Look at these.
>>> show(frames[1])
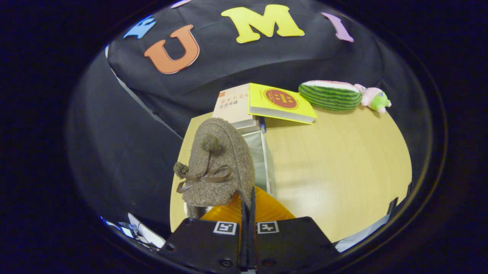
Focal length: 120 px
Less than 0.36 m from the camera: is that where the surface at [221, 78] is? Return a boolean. false
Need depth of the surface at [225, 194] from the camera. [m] 0.104
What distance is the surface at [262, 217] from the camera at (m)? 0.080
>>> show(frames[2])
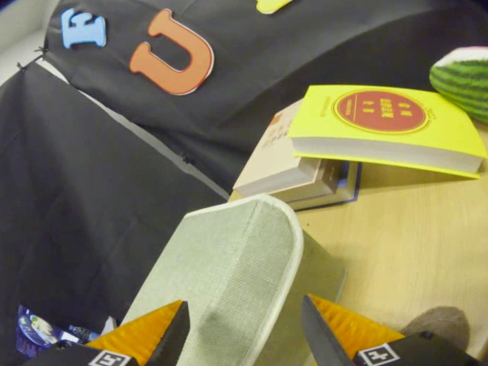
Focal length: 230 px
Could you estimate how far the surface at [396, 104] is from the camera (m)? 0.267
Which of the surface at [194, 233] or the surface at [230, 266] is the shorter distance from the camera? surface at [230, 266]
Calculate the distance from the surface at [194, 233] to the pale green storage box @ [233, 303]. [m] 0.127
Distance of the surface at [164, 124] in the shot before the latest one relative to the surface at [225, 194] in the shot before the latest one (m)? 0.869
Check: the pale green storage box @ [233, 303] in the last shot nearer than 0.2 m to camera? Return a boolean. true
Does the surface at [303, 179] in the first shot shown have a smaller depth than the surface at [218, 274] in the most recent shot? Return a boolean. false
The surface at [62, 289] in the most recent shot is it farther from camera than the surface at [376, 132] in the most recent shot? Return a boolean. true
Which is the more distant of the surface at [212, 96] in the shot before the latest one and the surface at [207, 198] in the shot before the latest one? surface at [212, 96] in the shot before the latest one
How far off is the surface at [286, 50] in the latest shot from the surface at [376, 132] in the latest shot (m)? 0.379
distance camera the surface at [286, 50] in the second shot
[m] 0.471
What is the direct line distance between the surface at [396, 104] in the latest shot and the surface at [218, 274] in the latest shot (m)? 0.336
